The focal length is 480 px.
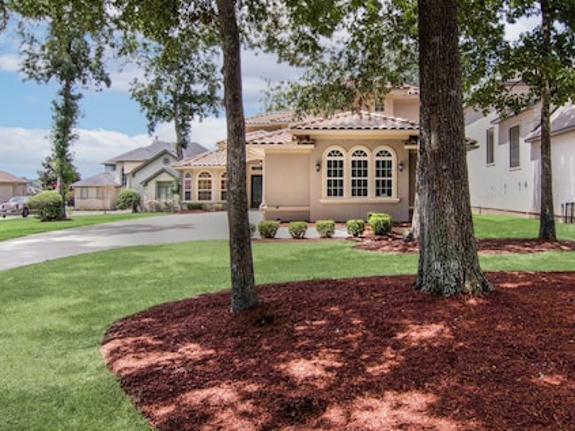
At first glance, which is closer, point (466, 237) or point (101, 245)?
point (466, 237)

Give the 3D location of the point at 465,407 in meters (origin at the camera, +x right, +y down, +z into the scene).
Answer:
(1.20, 1.29, 3.22)

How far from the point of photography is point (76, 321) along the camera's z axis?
674 cm

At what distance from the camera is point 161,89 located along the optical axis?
38042mm

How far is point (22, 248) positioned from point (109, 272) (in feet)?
21.3

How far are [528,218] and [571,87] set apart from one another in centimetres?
1094

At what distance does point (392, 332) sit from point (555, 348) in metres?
1.41

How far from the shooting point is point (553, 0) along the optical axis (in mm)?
10730

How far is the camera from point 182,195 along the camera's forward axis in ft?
116

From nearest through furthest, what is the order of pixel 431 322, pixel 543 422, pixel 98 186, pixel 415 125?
pixel 543 422 < pixel 431 322 < pixel 415 125 < pixel 98 186

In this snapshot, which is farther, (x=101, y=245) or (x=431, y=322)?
(x=101, y=245)

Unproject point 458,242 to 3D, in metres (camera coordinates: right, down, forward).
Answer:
(1.88, 0.30, 5.14)

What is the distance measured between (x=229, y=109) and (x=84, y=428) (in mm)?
3472

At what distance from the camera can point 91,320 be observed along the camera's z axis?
675 cm

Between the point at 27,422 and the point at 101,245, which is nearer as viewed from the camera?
the point at 27,422

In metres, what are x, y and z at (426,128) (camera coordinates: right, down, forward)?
(1.58, -0.99, 5.33)

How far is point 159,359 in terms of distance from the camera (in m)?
4.87

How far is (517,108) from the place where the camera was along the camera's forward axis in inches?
494

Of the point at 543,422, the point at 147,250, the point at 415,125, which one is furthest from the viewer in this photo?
the point at 415,125

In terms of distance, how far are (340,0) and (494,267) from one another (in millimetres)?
5549

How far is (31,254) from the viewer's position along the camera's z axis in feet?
45.0

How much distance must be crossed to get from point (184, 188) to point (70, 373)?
31.0 meters

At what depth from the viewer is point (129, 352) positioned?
5.20m
